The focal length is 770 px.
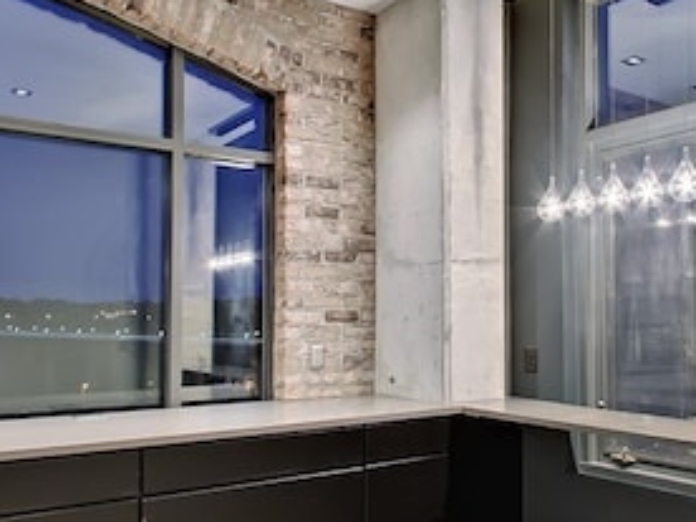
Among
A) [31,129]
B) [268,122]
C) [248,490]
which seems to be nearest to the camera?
[248,490]

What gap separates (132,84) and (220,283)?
1.11m

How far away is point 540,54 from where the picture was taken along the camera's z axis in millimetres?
4194

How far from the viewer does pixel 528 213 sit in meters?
4.22

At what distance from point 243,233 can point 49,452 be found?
1848mm

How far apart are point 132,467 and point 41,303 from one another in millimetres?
1166

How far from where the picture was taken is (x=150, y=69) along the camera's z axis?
4110mm

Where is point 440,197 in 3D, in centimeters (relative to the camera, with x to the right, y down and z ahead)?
(49, -33, 407)

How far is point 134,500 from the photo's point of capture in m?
2.92

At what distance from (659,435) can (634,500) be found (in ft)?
2.38

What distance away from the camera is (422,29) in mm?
4240

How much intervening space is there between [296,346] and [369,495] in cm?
105

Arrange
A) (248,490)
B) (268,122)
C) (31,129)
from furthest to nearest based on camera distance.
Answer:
(268,122) > (31,129) > (248,490)

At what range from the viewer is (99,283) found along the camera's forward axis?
12.8 feet

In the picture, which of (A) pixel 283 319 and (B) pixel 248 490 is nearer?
(B) pixel 248 490

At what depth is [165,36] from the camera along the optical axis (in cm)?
404

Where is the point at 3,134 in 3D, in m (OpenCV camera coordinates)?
(-1.57, -0.57, 3.71)

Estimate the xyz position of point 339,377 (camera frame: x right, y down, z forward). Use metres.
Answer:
(-0.04, 0.66, 4.36)

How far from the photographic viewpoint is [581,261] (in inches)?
155

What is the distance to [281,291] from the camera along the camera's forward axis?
425cm

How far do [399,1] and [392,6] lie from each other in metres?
0.08

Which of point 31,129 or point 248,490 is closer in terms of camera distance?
point 248,490

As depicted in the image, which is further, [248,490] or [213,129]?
[213,129]
